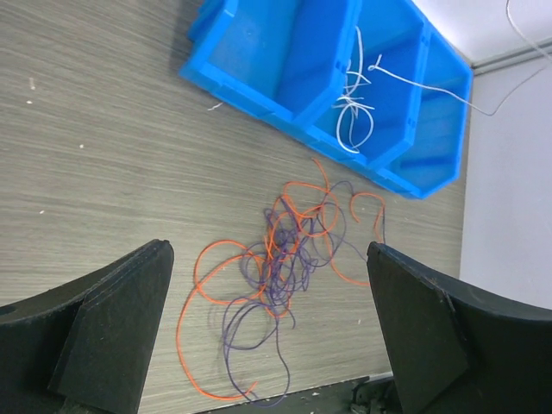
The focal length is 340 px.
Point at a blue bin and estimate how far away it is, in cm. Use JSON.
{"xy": [272, 58], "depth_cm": 47.0}
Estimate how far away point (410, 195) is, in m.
0.595
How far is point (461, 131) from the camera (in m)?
0.569
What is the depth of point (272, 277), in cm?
47.0
